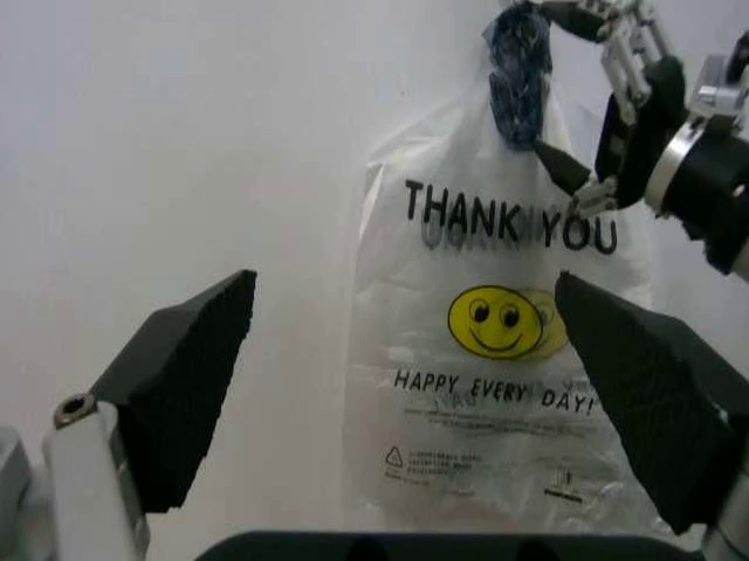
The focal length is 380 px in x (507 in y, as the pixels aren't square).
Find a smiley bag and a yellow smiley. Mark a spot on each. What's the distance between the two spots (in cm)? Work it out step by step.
Smiley bag: at (476, 427), depth ≈ 41.2 cm
Yellow smiley: at (495, 321), depth ≈ 41.6 cm
Difference across the image ≈ 8.8 cm
Depth difference = 41.6 - 41.2 = 0.4 cm
Total distance = √(difference across the image² + depth difference²) = √(8.8² + 0.4²) = 8.8 cm
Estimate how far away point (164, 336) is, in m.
0.087
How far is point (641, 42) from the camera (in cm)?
27.9
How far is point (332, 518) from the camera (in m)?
0.438
